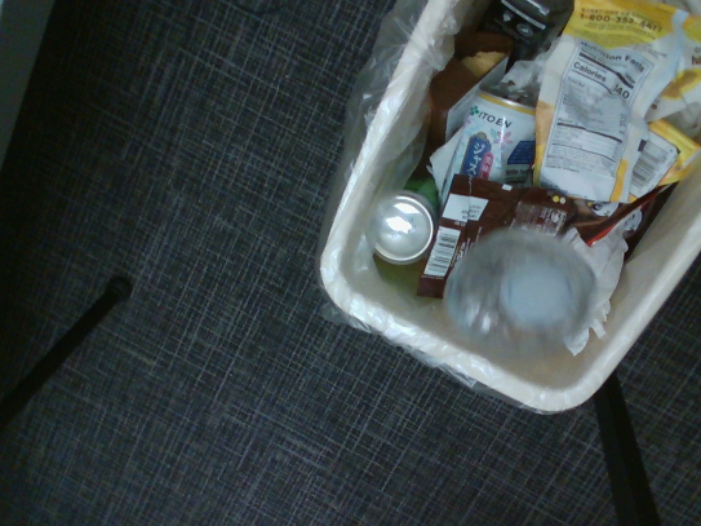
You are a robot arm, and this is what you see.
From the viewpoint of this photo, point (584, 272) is 605 millimetres away.
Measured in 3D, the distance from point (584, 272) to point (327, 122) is 559 millimetres.
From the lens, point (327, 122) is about 1081 millimetres away.
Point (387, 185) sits 619 millimetres from the camera.
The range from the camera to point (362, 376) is 1165 millimetres.
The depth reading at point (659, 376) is 1066 millimetres.
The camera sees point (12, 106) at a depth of 1165 millimetres.
